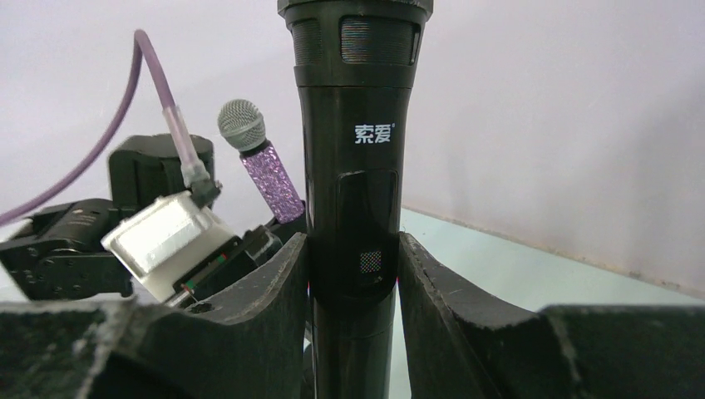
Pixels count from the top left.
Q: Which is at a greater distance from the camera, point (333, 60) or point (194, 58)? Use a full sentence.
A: Given point (333, 60) and point (194, 58), the farther one from the lens is point (194, 58).
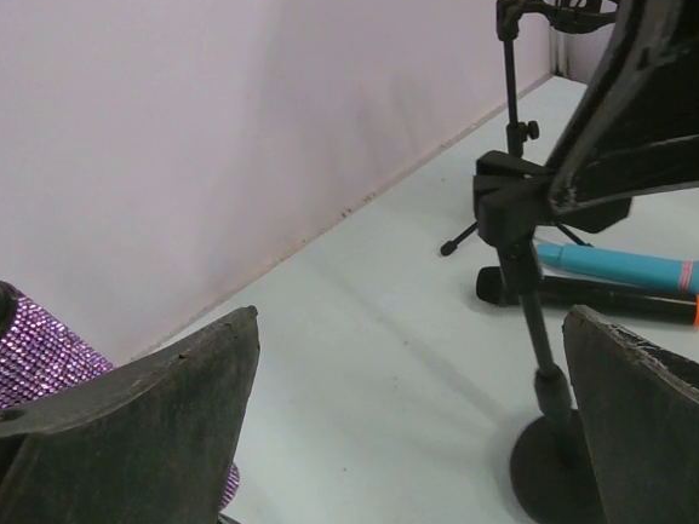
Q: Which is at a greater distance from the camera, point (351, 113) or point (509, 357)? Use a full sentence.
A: Given point (351, 113) and point (509, 357), the farther one from the lens is point (351, 113).
